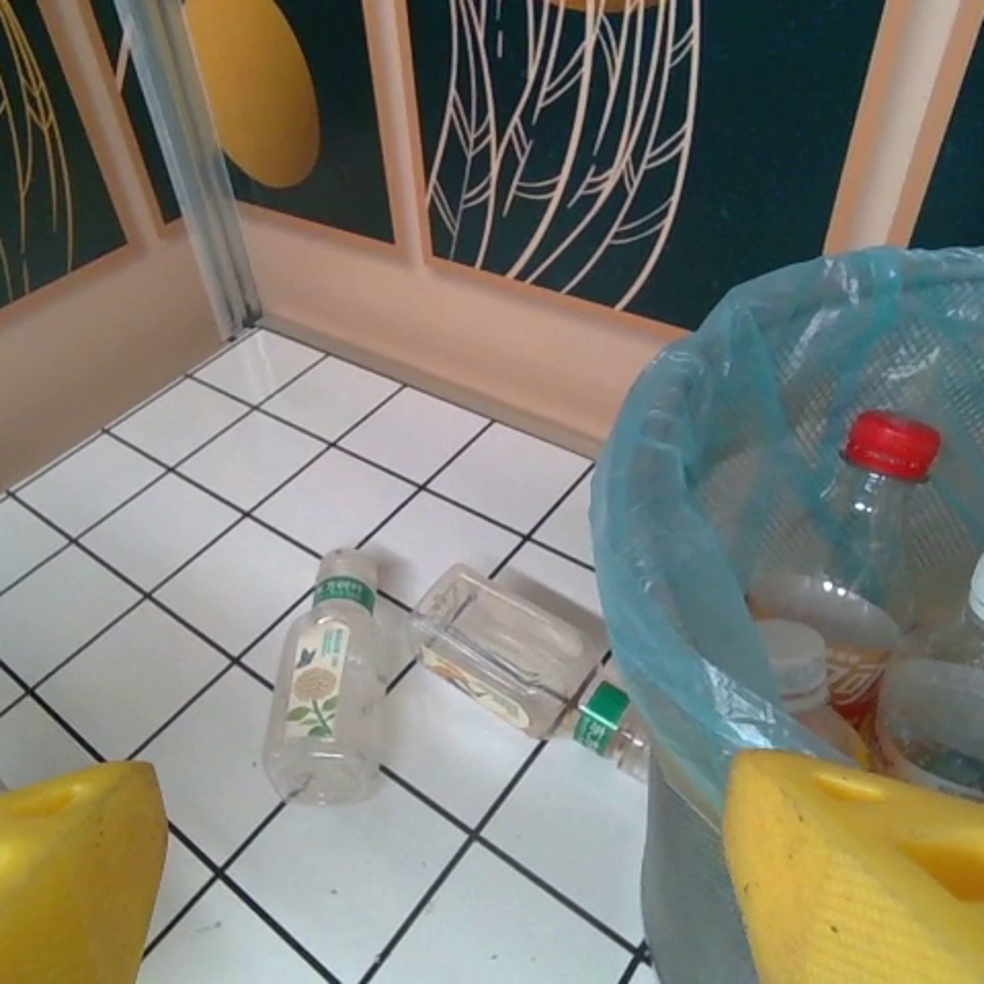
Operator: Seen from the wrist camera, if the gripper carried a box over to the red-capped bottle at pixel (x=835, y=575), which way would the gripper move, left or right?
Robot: right
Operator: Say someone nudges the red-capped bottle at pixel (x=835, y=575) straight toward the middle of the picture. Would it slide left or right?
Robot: left
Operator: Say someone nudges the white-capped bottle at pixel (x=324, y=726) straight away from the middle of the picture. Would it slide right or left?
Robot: left
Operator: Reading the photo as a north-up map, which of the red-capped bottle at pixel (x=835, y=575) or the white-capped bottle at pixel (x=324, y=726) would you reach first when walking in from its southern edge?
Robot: the white-capped bottle
